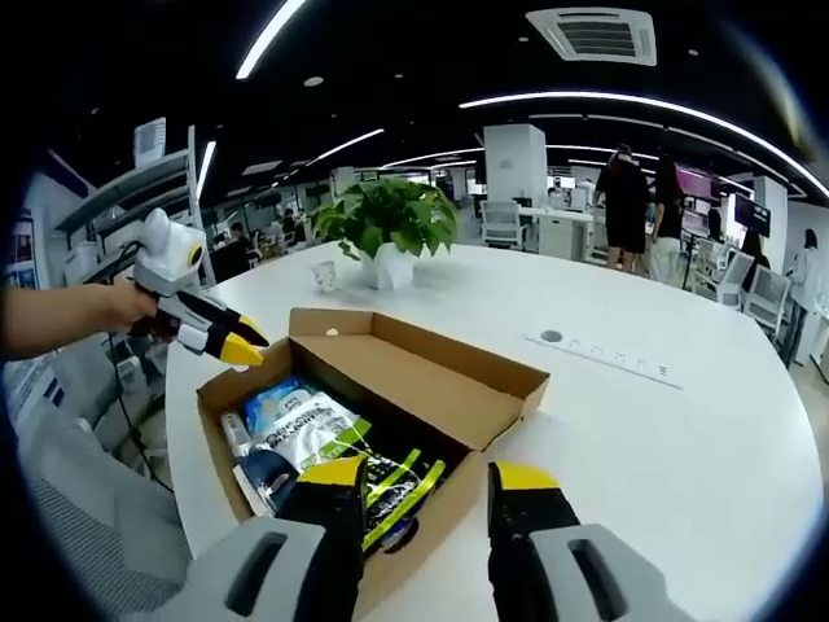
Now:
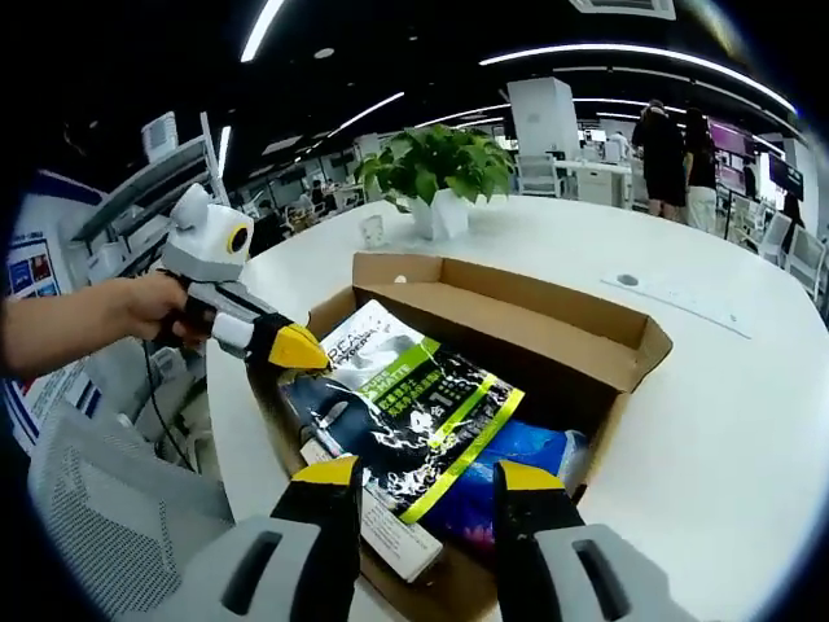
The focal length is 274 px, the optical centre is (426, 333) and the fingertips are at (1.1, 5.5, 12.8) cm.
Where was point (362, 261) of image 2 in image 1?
[297, 315]
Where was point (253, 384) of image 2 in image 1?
[201, 410]
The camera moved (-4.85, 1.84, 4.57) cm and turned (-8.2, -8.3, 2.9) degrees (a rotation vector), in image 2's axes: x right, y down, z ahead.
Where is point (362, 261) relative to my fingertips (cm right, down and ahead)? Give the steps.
In image 1: (297, 315)
Lens distortion: too large to triangulate
Depth ≈ 31.4 cm
Right of the camera ≈ -7.7 cm
Down from the camera ≈ -8.7 cm
From the fingertips = (right, down, depth) − fingertips = (-7.7, -8.7, 31.4) − (1.1, 5.5, 12.8) = (-8.8, -14.2, 18.6) cm
Between the fingers? no
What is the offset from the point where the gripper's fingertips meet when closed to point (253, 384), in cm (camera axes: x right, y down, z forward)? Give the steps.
In image 1: (201, 410)
Lens distortion: too large to triangulate
Depth ≈ 20.6 cm
Right of the camera ≈ -15.4 cm
Down from the camera ≈ 4.5 cm
From the fingertips = (right, down, depth) − fingertips = (-15.4, 4.5, 20.6) − (1.1, 5.5, 12.8) = (-16.5, -1.0, 7.8) cm
Between the fingers? no
